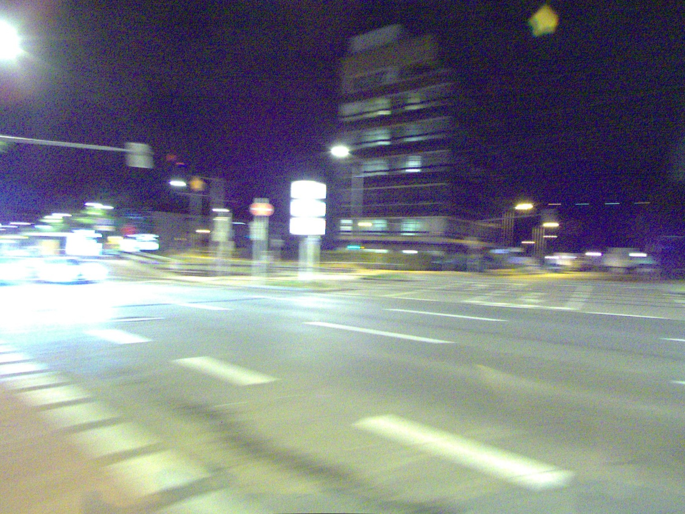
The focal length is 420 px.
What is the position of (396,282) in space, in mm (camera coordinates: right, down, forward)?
(2738, 1238, 21566)

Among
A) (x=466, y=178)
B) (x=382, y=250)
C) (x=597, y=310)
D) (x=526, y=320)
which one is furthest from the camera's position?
(x=466, y=178)

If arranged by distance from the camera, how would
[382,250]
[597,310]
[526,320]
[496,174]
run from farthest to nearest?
[496,174], [382,250], [597,310], [526,320]

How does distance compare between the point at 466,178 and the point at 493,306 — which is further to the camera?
the point at 466,178

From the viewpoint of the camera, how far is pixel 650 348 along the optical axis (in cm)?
679

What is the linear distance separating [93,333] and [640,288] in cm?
1994

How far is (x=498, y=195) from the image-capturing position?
2721 inches

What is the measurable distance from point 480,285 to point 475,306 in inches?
319

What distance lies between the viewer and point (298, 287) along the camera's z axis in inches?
701

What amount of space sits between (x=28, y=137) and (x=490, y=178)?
2580 inches

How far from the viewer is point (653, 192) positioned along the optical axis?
4034 centimetres

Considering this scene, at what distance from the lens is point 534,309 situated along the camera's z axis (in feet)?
36.0

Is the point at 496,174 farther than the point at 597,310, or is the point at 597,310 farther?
the point at 496,174

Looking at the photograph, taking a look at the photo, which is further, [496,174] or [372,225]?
[496,174]

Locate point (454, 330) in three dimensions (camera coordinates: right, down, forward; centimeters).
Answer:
(207, 131, 784)

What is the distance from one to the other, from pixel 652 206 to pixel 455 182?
2111 centimetres

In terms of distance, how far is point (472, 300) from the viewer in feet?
42.5

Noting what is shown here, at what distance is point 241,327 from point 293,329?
0.96 metres

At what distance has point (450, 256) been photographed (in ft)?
154

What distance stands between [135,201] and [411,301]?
77.8m

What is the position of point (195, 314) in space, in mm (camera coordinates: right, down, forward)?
(-3269, 1224, 9292)

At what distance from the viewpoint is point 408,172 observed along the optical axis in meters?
53.6

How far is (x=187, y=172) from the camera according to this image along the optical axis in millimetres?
30890
